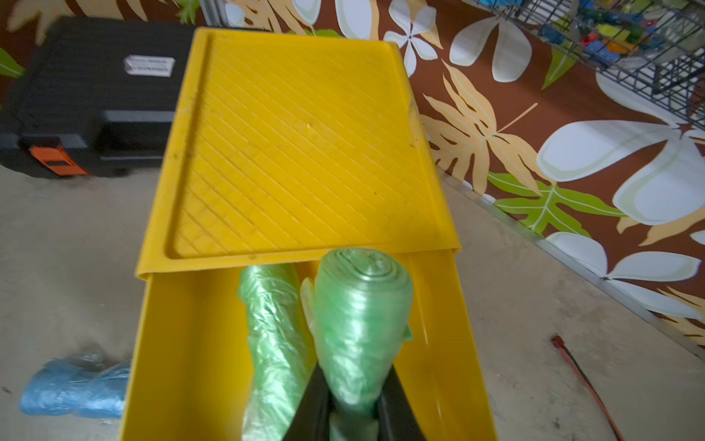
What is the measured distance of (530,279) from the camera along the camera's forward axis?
40.9cm

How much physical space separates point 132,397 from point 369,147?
18.8 cm

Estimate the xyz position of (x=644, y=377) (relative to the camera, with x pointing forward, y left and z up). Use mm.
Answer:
(365, -434, -218)

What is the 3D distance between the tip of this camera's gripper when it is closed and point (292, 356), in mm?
76

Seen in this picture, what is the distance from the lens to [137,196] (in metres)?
0.377

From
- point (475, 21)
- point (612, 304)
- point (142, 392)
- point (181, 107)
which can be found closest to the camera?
point (142, 392)

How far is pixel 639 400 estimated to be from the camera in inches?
13.80

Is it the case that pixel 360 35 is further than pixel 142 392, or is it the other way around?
pixel 360 35

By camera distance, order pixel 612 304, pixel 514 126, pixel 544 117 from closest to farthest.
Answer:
pixel 544 117 → pixel 514 126 → pixel 612 304

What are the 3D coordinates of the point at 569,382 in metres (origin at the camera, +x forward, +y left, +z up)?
(0.348, -0.308, -0.214)

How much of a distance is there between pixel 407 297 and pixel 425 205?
10.9 cm

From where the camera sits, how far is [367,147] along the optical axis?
186 millimetres

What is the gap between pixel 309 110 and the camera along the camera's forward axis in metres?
0.194

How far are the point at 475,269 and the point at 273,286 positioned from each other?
34.9cm

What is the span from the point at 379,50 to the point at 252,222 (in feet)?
0.632

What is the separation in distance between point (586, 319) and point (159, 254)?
0.558 m

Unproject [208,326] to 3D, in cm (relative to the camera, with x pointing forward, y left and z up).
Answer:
(17.7, 10.2, -7.1)

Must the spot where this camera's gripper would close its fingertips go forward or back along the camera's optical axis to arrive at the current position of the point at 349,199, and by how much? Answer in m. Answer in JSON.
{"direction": "forward", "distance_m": 0.071}

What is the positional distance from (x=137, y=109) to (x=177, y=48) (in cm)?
13.9

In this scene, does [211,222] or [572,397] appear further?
[572,397]

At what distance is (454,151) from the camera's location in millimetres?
466

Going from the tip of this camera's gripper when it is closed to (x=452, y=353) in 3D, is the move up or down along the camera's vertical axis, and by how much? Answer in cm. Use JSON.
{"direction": "down", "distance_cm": 3.3}

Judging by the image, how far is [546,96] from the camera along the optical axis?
32.8cm

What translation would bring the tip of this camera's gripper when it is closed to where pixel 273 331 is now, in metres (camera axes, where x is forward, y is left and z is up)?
(0.062, 0.050, -0.015)

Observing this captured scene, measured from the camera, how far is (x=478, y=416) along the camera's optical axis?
0.143m

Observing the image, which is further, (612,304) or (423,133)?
(612,304)

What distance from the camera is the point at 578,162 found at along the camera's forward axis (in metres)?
0.354
